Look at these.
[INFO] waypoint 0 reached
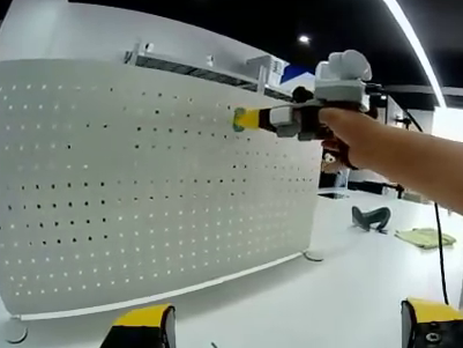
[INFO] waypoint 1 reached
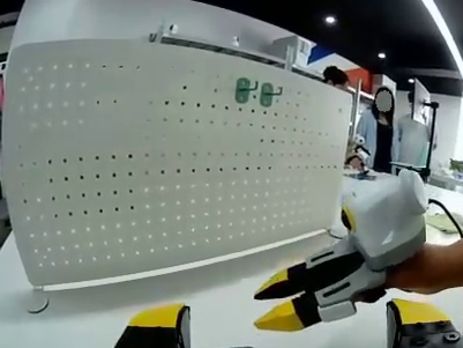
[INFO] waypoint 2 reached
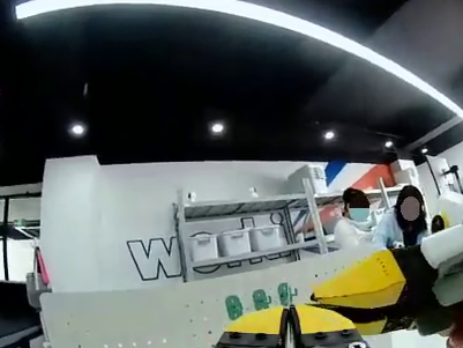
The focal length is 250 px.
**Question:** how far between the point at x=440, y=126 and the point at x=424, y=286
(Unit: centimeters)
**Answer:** approx 563.6 centimetres

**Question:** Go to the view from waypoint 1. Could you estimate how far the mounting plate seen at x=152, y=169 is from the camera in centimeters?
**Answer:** That's 36.0 centimetres.

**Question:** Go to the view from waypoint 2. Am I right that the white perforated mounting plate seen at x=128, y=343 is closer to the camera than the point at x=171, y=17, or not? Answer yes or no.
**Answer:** yes

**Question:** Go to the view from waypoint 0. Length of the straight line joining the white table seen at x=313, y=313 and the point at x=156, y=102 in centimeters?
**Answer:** Best guess: 42.3 centimetres.

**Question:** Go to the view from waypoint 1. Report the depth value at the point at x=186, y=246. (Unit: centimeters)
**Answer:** I'd say 41.4 centimetres.

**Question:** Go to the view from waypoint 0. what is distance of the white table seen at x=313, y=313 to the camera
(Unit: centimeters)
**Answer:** The camera is 34.9 centimetres from the white table seen at x=313, y=313.

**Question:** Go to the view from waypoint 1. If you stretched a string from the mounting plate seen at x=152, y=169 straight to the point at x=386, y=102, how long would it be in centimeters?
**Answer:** 238.2 centimetres

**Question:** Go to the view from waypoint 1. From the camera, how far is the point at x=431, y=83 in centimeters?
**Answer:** About 389.1 centimetres from the camera.

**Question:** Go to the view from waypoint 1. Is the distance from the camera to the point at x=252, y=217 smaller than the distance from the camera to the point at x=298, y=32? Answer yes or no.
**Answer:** yes

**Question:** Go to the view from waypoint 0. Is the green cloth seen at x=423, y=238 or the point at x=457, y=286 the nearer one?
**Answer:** the point at x=457, y=286

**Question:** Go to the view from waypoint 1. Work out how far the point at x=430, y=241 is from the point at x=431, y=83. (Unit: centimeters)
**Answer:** That's roughly 561.7 centimetres.

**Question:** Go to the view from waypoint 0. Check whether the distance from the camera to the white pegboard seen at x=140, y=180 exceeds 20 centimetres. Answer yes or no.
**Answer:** yes

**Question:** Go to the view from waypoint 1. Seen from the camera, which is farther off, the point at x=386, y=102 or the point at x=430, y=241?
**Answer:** The more distant is the point at x=386, y=102.

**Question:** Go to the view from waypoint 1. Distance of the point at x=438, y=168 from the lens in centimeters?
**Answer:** Its depth is about 251.8 centimetres.

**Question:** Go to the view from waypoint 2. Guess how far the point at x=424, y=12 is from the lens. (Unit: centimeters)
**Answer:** Depth: 148.9 centimetres.

